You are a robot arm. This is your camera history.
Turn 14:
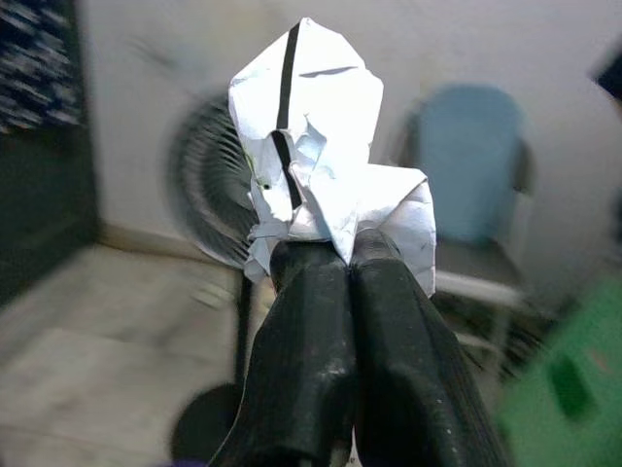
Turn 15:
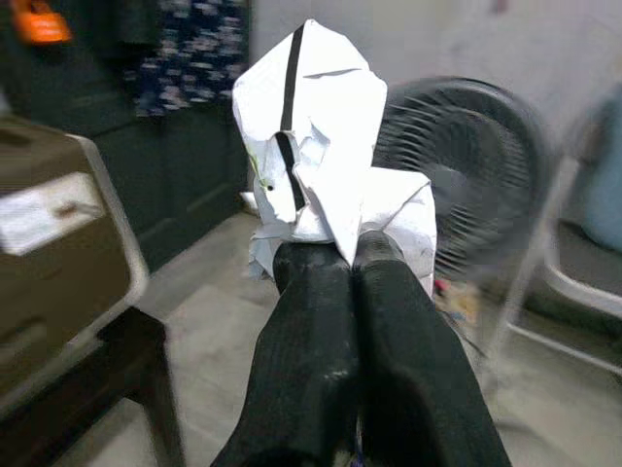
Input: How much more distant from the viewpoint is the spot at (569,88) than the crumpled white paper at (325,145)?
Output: 89.9 cm.
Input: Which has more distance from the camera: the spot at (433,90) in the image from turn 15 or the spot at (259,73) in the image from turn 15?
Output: The spot at (433,90) in the image from turn 15.
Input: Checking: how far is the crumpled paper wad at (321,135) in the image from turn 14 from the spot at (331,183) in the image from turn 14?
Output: 1.1 cm.
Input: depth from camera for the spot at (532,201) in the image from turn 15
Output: 47.8 cm.
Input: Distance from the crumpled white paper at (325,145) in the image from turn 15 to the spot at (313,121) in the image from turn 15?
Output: 0.7 cm.
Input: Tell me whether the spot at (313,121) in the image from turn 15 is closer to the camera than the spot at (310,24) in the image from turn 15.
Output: Yes.
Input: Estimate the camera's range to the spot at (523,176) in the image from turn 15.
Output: 47.1 cm.
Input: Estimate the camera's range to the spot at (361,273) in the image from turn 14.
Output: 7.1 cm.
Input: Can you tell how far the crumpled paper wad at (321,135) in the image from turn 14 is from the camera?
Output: 8.5 cm.
